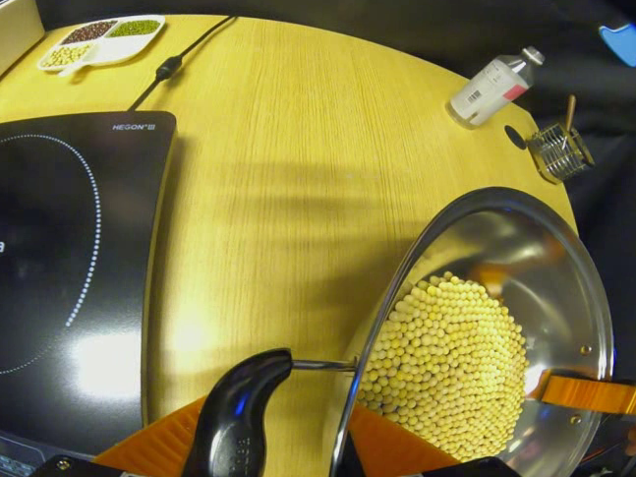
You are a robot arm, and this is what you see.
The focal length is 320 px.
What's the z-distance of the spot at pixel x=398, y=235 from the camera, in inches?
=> 11.6 inches
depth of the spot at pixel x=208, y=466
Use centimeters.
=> 6.7 centimeters
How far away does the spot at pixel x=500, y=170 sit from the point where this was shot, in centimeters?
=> 40.0 centimeters
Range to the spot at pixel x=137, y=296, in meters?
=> 0.163 meters
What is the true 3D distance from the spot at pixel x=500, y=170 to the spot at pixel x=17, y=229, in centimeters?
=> 54.9 centimeters
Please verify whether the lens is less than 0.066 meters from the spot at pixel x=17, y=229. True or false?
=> false
